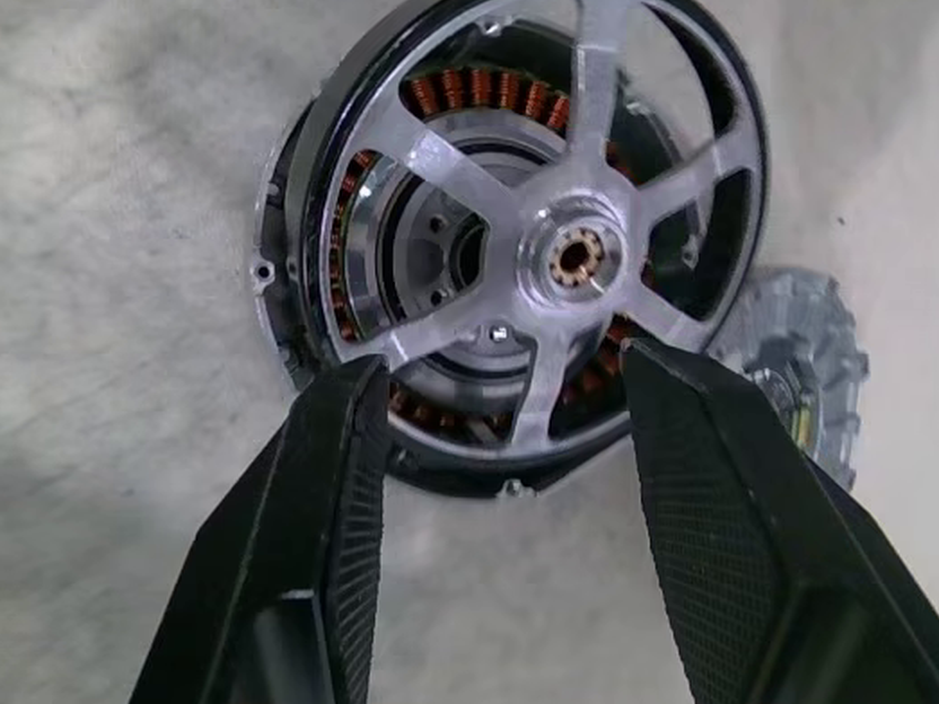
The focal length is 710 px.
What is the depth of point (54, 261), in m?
0.11
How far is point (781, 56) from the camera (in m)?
0.19
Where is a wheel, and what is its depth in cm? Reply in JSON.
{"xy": [483, 207], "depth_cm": 10.7}
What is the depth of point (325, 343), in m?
0.12
